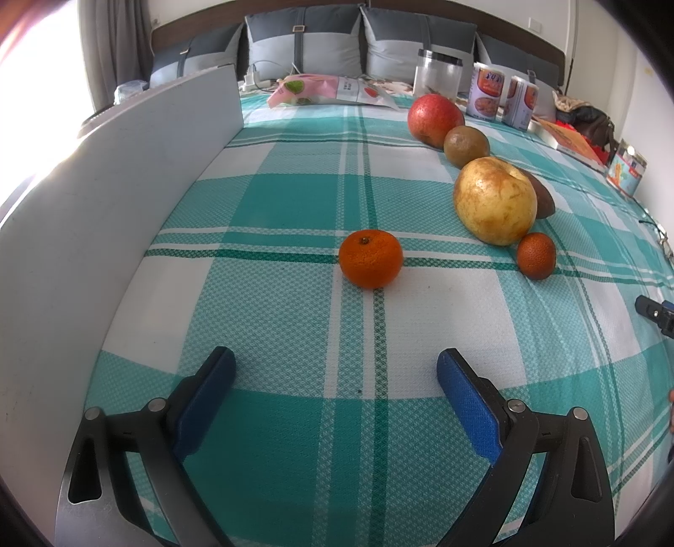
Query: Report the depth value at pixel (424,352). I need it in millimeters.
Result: 116 mm
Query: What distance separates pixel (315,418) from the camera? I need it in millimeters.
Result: 98 mm
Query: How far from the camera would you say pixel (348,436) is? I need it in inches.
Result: 3.7 in
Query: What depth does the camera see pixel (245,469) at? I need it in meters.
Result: 0.082 m
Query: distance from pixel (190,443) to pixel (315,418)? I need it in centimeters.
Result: 5.4 cm
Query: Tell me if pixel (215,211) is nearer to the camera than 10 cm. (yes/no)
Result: no
